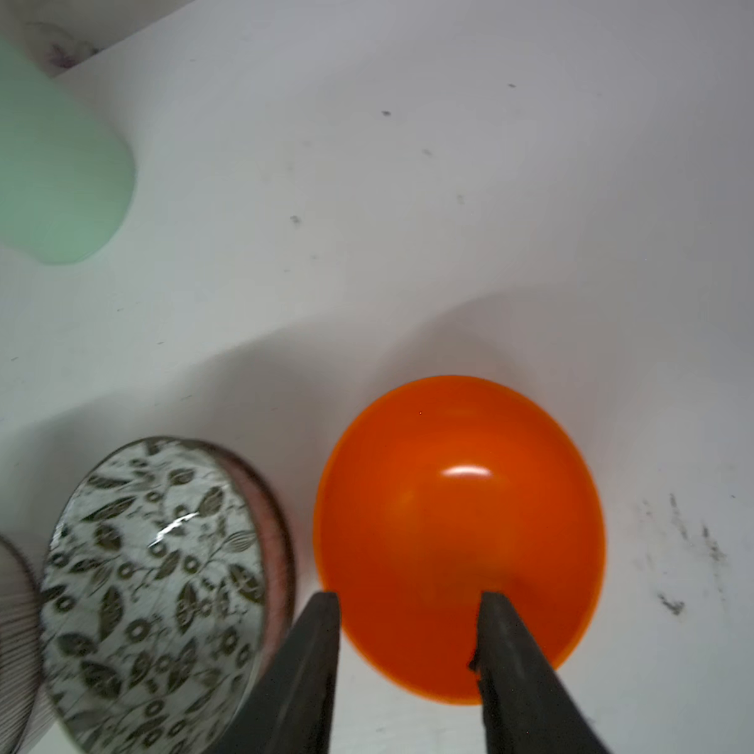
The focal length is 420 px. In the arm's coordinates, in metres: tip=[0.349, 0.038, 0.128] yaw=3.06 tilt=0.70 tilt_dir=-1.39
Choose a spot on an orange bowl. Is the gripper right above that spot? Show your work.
Orange bowl: pixel (456, 498)
Where the gripper would land: (449, 543)
Gap right in the picture: about 0.004 m
Gap up in the picture: about 0.018 m
Picture right, in the arm's axes = (cos(yaw), sin(yaw)) = (cos(3.06), sin(3.06)) = (-0.997, 0.082)
Picture up, in the arm's axes = (-sin(yaw), cos(yaw)) = (-0.082, -0.997)
Move = gap right * picture right + gap up * picture up = 0.004 * (-0.997, 0.082) + 0.018 * (-0.082, -0.997) = (-0.005, -0.018) m
Target = tip + move = (0.349, 0.038) + (-0.005, -0.018) = (0.344, 0.020) m
Distance to move = sqrt((-0.005)^2 + (-0.018)^2) = 0.019 m
Lined up (within 0.02 m)? 0.019 < 0.02, so yes
